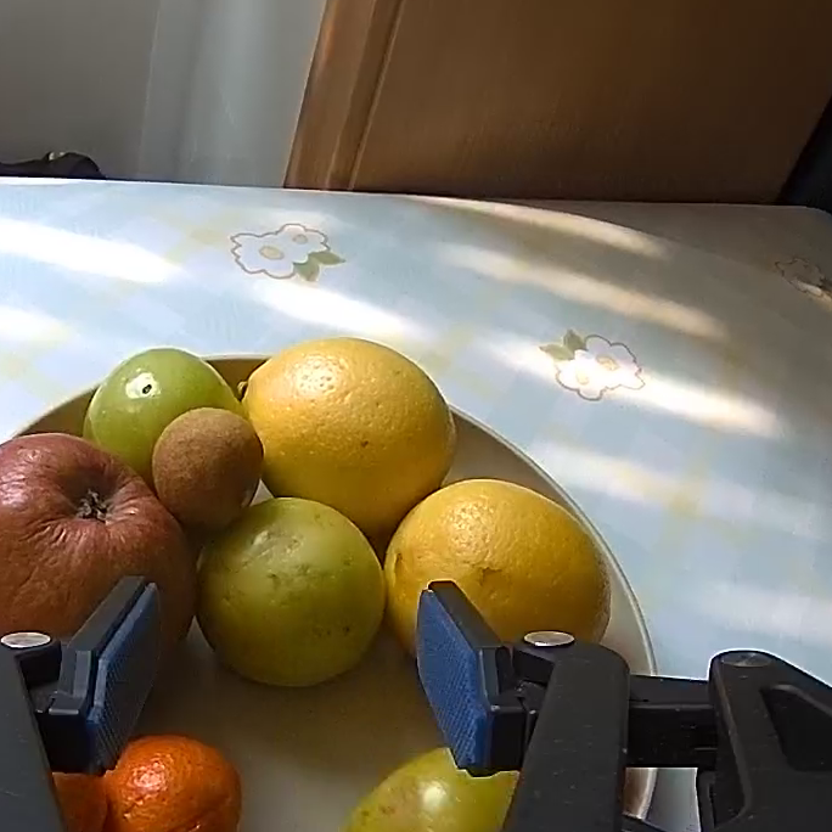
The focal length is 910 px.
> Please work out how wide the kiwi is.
About 2.5 cm.
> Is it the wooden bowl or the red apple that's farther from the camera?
The wooden bowl.
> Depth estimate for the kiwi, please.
About 21.0 cm.
